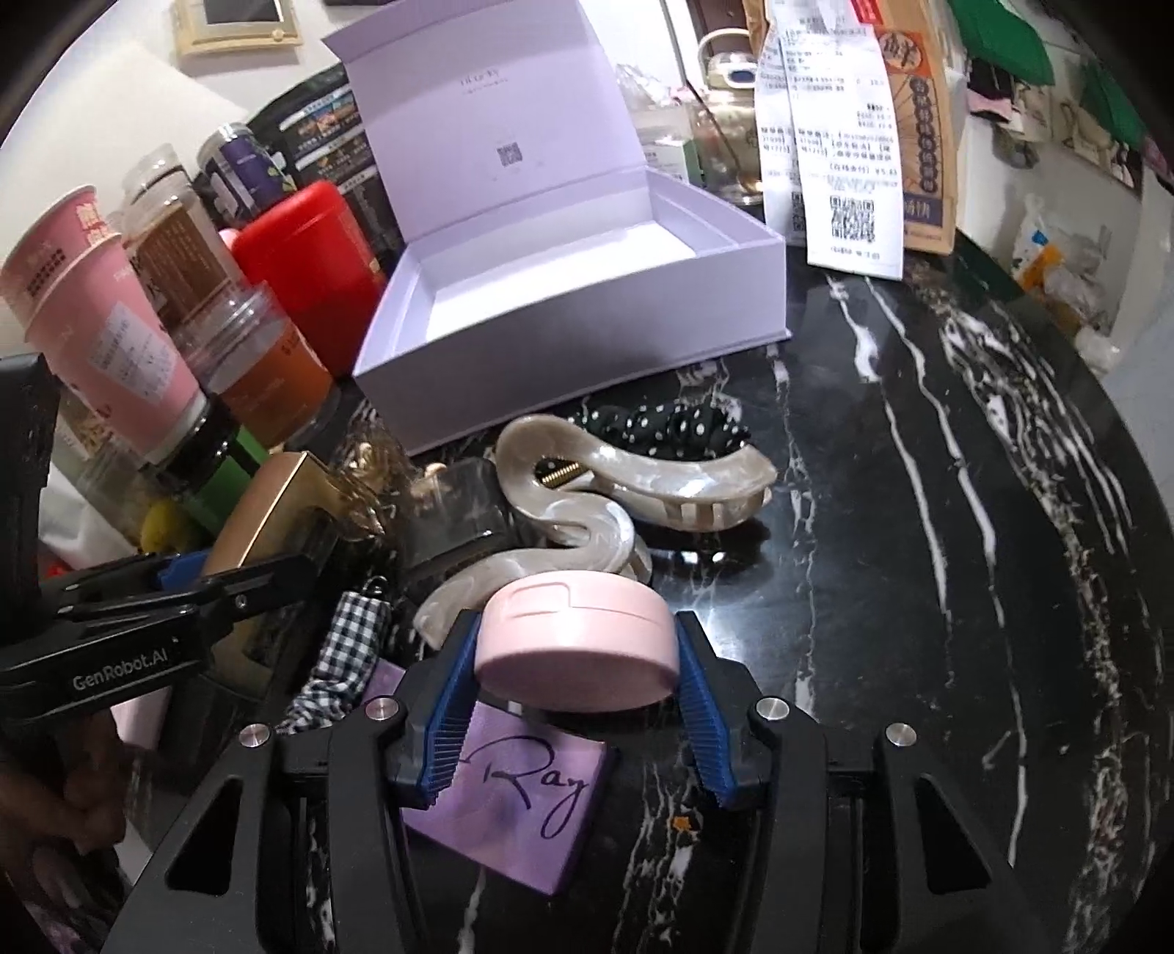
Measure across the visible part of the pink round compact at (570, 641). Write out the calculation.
Real span ≈ 4.6 cm
Endpoints: (477, 641), (676, 641)
Span in the image = 676 - 477 = 199 px
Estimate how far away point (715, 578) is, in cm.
15.0
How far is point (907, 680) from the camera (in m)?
0.11
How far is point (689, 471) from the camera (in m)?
0.13
